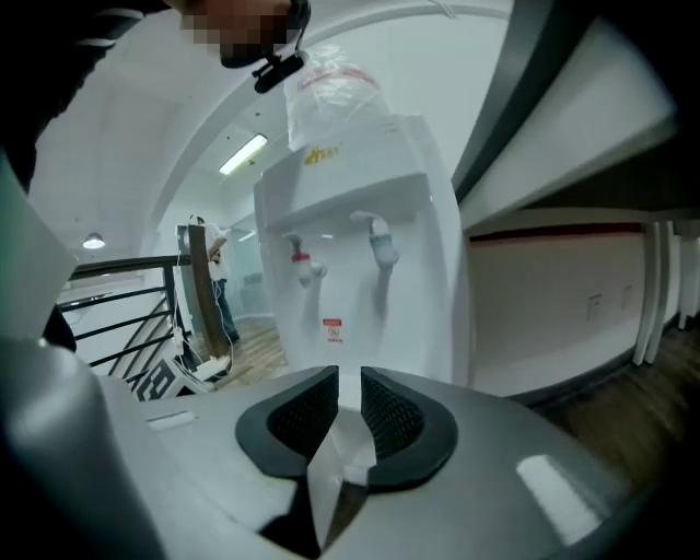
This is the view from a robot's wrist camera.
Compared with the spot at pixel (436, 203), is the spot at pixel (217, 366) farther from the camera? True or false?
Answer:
true
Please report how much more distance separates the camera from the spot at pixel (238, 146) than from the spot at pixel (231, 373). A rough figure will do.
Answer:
101 centimeters, approximately.
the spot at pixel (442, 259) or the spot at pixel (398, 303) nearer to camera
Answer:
the spot at pixel (442, 259)
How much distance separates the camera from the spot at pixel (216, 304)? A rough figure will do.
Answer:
I'd say 117 centimeters.
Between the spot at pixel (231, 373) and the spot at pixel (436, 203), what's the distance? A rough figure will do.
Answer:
Straight line: 166 centimeters.
